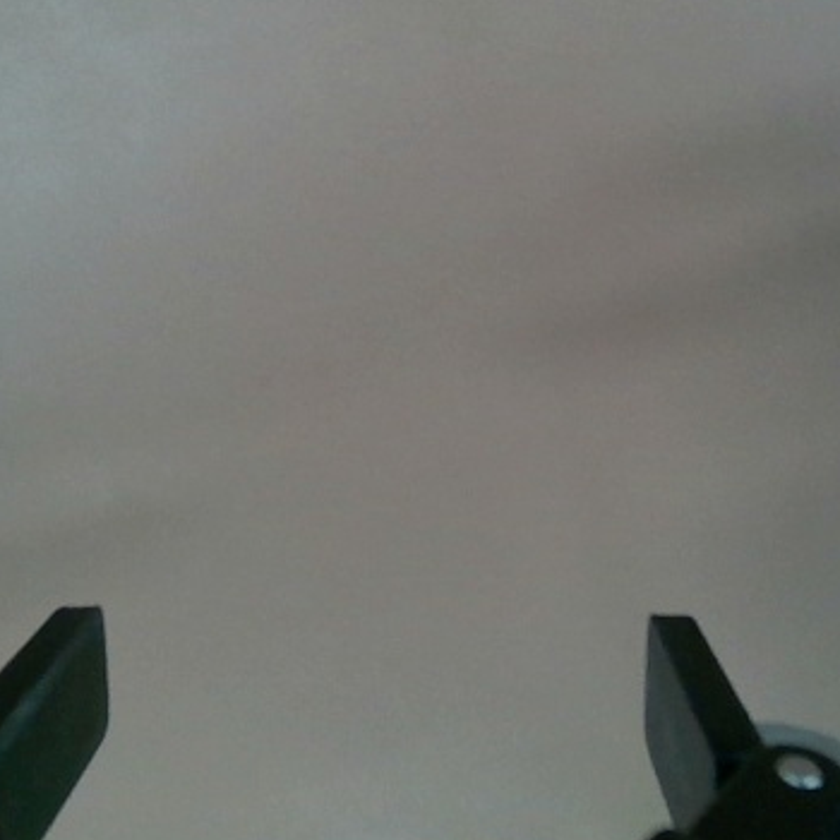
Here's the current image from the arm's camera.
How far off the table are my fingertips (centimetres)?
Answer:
36.8 centimetres
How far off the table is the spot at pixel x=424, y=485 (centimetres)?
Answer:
0.0 centimetres
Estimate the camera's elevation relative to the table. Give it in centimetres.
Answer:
51.3 centimetres
